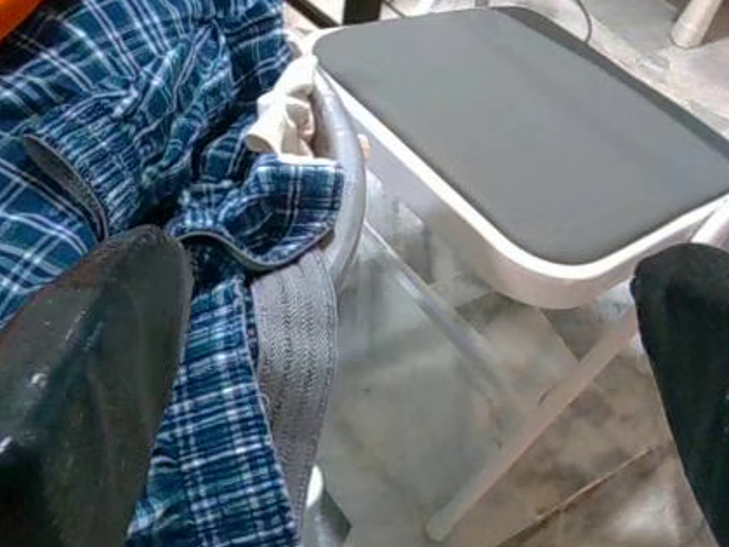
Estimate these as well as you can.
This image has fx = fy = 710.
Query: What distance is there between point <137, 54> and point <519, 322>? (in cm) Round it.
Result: About 86 cm.
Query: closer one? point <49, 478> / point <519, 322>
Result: Point <49, 478>.
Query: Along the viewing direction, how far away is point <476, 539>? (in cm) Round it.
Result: About 85 cm.
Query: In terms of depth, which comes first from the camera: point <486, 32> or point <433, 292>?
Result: Point <486, 32>.
